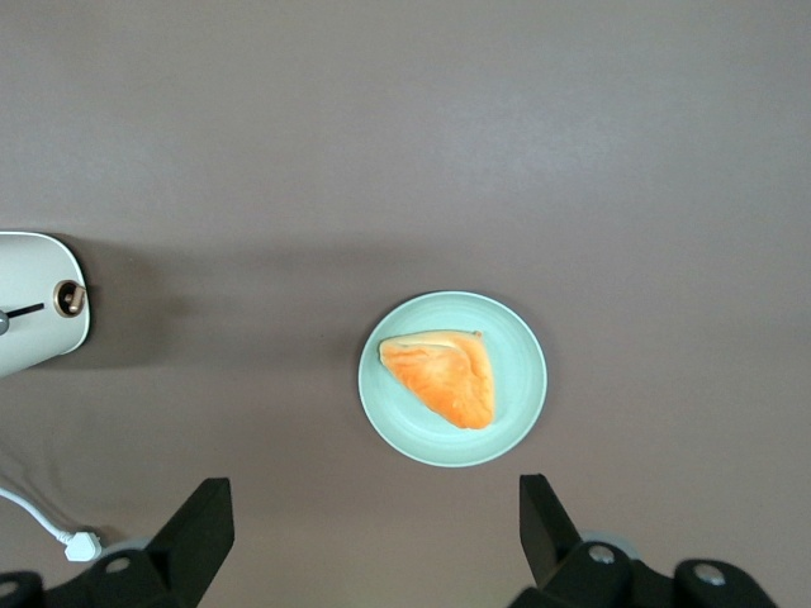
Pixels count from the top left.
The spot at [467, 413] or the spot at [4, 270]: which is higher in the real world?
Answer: the spot at [4, 270]
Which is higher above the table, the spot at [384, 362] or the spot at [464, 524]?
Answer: the spot at [384, 362]
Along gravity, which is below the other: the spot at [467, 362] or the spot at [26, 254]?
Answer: the spot at [467, 362]
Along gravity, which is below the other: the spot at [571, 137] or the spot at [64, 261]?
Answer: the spot at [571, 137]
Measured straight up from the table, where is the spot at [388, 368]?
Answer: about 0.025 m
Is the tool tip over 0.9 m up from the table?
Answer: no
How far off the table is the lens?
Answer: about 0.516 m
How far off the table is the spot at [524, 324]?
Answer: about 0.016 m
